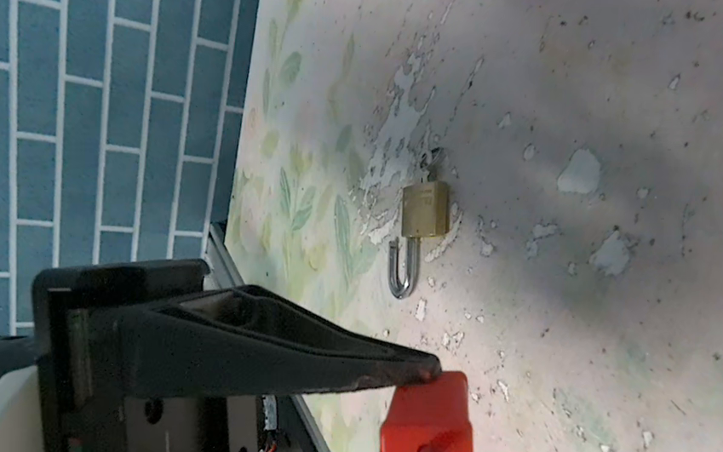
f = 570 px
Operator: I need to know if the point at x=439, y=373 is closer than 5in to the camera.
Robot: No.
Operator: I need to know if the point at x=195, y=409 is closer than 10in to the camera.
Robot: Yes.
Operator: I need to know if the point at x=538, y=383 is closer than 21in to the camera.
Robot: Yes.
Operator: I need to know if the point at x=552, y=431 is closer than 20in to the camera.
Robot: Yes.
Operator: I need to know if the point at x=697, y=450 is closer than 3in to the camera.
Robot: No.
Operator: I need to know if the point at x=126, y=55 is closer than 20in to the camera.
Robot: No.
